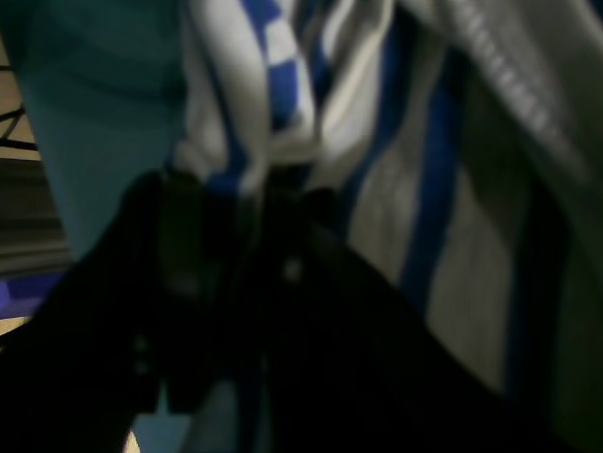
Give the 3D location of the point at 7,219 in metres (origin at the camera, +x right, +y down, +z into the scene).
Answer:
(-0.167, -0.004, 0.301)

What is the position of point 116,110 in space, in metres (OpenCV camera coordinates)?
(-0.070, -0.044, 0.209)

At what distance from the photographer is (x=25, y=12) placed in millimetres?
231

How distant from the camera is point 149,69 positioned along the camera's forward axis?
201 mm

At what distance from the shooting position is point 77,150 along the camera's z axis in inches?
8.60

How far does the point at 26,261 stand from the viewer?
32.0cm

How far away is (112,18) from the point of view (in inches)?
8.19

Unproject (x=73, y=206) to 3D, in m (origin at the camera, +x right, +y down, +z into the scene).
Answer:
(-0.094, -0.008, 0.221)

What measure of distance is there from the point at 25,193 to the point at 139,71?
0.511 feet

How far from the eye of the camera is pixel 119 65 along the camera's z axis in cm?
20.7

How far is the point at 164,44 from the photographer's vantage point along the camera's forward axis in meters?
0.198

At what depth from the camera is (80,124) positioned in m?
0.217

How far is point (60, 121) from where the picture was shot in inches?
8.80
